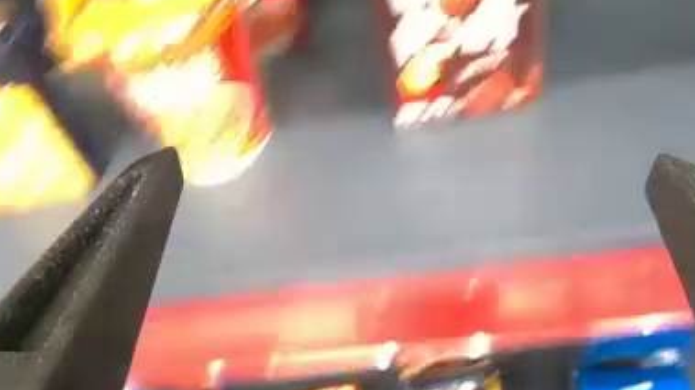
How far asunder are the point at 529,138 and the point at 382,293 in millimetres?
127

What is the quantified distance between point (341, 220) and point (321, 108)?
100mm

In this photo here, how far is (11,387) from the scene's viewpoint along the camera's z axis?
0.237ft

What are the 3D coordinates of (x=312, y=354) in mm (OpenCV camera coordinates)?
(-19, 87, 326)

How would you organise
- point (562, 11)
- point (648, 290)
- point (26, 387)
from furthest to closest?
1. point (562, 11)
2. point (648, 290)
3. point (26, 387)

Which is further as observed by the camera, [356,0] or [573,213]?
[356,0]

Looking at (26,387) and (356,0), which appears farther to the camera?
(356,0)

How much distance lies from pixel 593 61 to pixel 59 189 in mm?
356

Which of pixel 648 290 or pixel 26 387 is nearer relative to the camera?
pixel 26 387

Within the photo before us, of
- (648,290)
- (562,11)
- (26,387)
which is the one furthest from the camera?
(562,11)

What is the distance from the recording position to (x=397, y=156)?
35.9cm

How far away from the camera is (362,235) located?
325 millimetres

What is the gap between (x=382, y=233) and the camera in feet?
1.059

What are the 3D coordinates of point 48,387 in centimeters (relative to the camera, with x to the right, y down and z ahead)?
(-3.7, 2.4, 7.4)

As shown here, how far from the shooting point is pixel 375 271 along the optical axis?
0.307 meters

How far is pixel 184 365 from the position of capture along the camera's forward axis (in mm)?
332

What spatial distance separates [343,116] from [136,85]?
129 mm

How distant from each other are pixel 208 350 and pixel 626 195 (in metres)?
0.237

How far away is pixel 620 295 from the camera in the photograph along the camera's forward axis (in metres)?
0.298

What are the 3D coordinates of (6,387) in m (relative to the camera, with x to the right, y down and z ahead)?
(-0.041, 0.023, 0.072)

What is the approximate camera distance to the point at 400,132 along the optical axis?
37.1cm

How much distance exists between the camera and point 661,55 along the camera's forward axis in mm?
373

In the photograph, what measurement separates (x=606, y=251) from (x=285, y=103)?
0.228 meters
